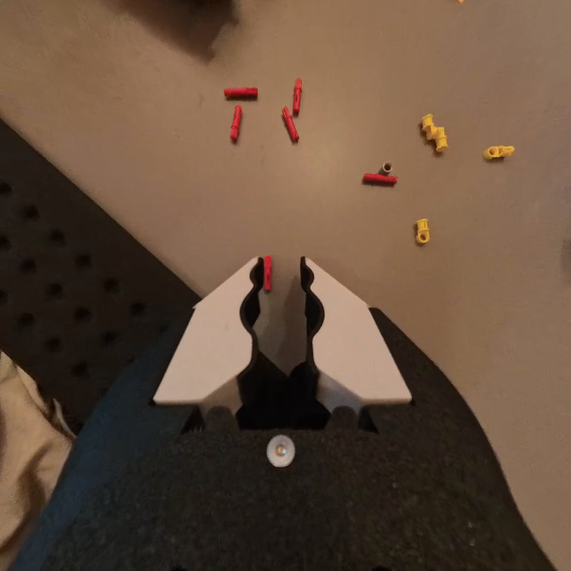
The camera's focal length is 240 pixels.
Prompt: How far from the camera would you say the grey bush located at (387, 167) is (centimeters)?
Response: 17.1

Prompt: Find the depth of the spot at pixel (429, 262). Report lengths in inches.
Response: 6.7

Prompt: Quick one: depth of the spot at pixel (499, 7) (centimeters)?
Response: 18.3

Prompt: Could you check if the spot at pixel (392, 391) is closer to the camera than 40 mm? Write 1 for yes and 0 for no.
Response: 0

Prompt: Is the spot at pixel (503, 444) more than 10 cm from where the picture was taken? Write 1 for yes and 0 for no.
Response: 1

